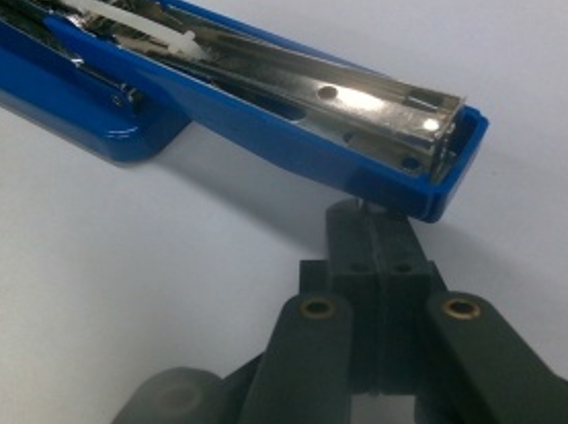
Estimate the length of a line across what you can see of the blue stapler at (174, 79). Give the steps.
True span ≈ 4.4 cm
Opposite edges: (147, 157), (200, 8)
Span in pixels = √((200 - 147)² + (157 - 8)²) = 158 px
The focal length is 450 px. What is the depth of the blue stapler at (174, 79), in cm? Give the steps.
Depth = focal length · true span / span in pixels = 450 · 4.4 / 158 = 12.5 cm
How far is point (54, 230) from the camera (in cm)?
12.0
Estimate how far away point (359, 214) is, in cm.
9.4
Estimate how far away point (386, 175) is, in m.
0.09
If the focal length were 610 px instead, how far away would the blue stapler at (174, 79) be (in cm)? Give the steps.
Depth = focal length · true span / span in pixels = 610 · 4.4 / 158 = 17.0 cm
